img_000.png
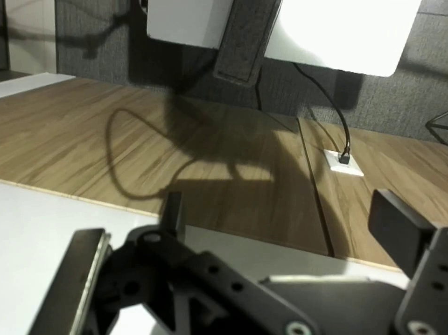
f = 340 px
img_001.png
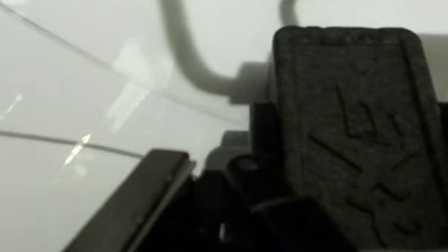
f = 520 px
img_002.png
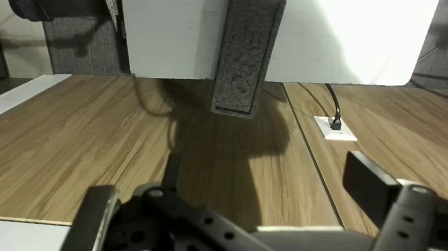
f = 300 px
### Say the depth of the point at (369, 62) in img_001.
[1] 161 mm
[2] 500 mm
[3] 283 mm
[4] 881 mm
1

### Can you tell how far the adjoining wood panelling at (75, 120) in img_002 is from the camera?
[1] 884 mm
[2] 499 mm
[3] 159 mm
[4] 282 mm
1

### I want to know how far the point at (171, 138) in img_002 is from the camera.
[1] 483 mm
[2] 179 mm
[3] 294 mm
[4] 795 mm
4

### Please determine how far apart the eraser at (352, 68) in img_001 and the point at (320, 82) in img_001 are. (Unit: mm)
12 mm

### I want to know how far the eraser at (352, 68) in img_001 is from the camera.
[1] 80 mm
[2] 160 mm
2

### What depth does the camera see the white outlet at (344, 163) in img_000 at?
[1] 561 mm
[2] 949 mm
2

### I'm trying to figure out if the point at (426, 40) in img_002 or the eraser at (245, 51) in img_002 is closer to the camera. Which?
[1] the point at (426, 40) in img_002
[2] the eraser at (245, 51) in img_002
2

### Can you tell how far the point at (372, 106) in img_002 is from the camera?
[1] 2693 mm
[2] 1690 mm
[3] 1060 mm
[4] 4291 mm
3

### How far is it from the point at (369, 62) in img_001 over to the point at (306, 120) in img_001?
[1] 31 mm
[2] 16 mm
1

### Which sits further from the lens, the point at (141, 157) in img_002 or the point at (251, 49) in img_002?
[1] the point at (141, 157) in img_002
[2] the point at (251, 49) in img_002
1

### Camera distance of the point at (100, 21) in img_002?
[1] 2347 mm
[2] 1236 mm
2

